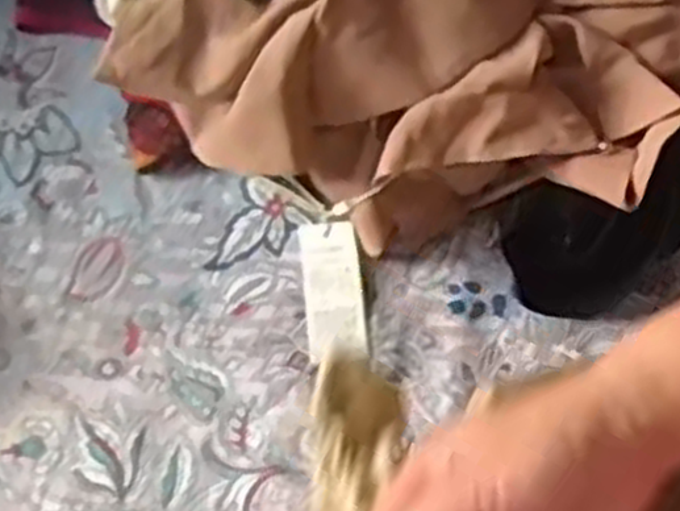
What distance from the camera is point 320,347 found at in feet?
2.332

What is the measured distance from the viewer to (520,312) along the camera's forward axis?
0.693 meters

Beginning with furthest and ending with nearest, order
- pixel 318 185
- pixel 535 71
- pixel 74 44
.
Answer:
pixel 74 44, pixel 318 185, pixel 535 71

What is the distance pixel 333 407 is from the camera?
0.531 metres

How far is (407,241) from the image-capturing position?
0.716 metres

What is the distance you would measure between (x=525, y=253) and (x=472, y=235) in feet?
0.216

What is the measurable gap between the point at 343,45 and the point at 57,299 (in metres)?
0.278

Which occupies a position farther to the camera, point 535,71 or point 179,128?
point 179,128

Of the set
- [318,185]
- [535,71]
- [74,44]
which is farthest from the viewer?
[74,44]

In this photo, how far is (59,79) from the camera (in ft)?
2.564

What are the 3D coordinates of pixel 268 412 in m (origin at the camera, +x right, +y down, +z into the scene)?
(-0.046, 0.108, 0.710)

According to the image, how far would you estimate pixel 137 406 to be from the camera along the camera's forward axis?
727 millimetres

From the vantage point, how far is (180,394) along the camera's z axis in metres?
0.726

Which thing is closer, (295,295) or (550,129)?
(550,129)

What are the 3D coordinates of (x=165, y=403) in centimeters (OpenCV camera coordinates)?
(-11.7, 10.2, 72.5)

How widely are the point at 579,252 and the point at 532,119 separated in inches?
3.72

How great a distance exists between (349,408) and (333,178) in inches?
7.83

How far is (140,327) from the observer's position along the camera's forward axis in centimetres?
73.8

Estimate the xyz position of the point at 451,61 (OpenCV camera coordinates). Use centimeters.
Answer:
(7.1, -12.2, 62.9)

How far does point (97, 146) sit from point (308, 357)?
0.221m

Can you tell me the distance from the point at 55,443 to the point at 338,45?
33.6 cm

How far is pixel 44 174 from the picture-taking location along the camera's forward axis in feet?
2.534
